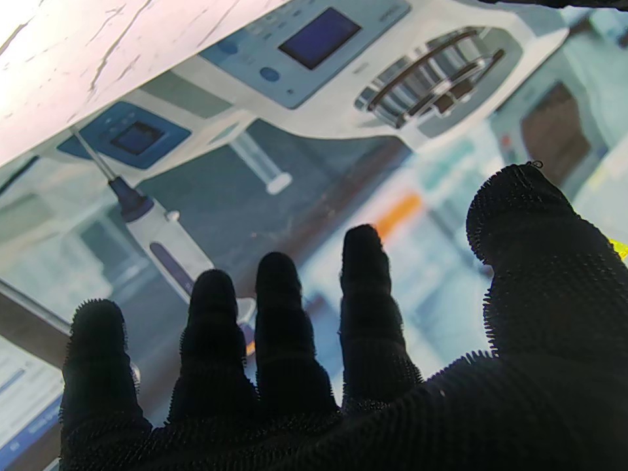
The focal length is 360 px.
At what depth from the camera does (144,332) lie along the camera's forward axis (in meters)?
0.422

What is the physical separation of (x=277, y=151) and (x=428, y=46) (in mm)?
347

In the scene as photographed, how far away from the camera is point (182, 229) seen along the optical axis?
456 millimetres

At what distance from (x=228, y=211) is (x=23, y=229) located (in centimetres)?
23.9

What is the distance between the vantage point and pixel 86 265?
42.3 cm

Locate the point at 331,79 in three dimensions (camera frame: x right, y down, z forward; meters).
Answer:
(0.027, -0.244, 0.561)

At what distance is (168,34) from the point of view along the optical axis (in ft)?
0.831

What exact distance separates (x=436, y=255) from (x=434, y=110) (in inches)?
9.69

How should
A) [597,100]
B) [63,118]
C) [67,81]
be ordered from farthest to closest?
1. [597,100]
2. [63,118]
3. [67,81]

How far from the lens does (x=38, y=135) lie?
0.256 metres

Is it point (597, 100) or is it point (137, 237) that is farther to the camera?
point (597, 100)

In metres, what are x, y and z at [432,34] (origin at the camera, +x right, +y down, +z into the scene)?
(0.208, -0.354, 0.633)

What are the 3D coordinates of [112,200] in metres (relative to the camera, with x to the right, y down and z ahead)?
(-0.254, -0.044, 0.443)

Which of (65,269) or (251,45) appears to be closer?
(65,269)

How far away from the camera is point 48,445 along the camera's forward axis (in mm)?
382

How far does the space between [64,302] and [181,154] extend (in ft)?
0.748

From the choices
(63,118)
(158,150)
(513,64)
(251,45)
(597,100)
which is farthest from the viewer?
(597,100)

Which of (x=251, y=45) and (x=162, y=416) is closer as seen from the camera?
(x=162, y=416)

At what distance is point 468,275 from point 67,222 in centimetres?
56.6

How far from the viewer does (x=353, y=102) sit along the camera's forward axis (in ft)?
1.849

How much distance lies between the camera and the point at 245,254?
18.45 inches

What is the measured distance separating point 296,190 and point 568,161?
0.558m

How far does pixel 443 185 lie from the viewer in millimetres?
584
